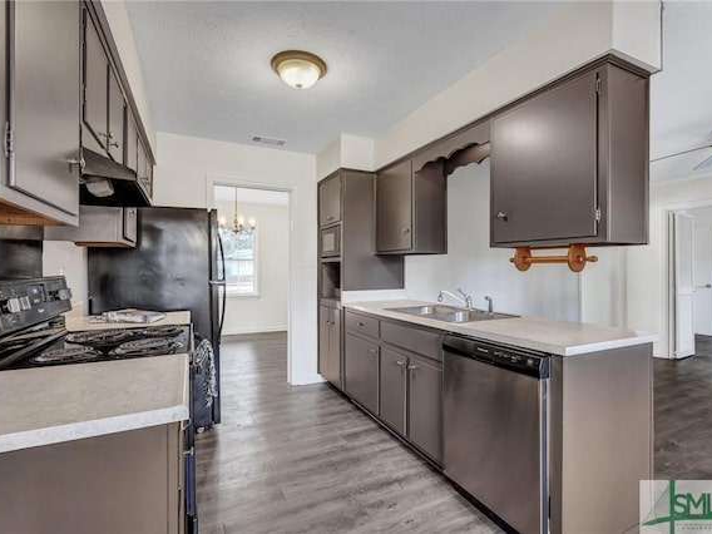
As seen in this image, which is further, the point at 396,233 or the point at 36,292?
the point at 396,233

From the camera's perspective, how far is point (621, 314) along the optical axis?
4.36 m

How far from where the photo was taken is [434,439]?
88.3 inches

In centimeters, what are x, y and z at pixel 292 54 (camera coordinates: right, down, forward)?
(-38, -130, 226)

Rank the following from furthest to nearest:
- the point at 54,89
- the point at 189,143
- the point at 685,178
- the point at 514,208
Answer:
the point at 685,178 > the point at 189,143 > the point at 514,208 > the point at 54,89

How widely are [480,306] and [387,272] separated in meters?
0.96

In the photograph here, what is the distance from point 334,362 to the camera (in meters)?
3.73

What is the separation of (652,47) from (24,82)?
7.89 feet

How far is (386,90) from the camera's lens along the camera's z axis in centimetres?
274

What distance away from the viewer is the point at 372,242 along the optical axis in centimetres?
368

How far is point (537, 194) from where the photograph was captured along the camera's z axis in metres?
1.96

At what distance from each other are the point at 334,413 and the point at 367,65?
8.97 feet

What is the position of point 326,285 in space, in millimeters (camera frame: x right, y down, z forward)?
(-321, 203, 4090)

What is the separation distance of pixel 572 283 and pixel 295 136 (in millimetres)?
2903

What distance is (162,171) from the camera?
11.8ft

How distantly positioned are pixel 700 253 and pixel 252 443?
8.45 metres

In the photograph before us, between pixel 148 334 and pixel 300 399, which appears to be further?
pixel 300 399

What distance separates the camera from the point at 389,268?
12.4 ft

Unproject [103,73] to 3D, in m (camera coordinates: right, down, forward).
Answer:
(-1.10, -0.84, 1.64)

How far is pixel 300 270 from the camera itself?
13.5 ft

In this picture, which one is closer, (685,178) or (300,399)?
(300,399)

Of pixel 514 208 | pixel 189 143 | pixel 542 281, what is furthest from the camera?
pixel 189 143

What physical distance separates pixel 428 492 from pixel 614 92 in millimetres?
2254
